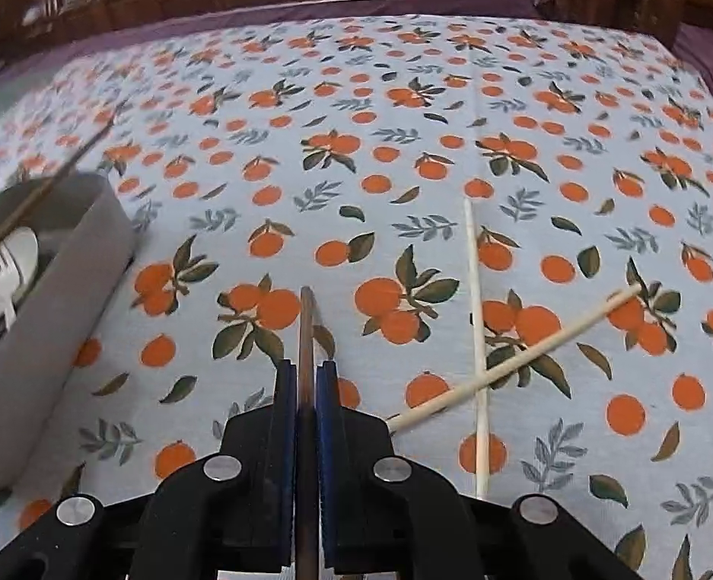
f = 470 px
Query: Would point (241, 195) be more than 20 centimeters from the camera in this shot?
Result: Yes
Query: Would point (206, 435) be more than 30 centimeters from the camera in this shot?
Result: No
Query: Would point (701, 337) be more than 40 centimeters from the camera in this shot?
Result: No
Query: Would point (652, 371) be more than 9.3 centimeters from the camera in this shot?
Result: Yes
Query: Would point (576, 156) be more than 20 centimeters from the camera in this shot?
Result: Yes
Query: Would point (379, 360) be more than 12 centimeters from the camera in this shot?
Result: Yes
